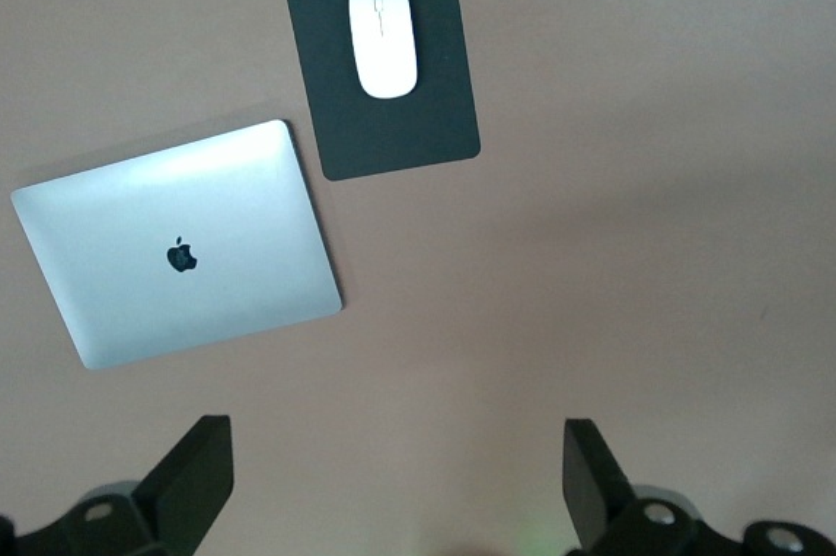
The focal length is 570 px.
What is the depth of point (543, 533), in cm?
69.0
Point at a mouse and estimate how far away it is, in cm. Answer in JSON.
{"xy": [377, 2], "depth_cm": 53.0}
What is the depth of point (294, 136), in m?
0.579
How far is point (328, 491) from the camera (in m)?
0.677
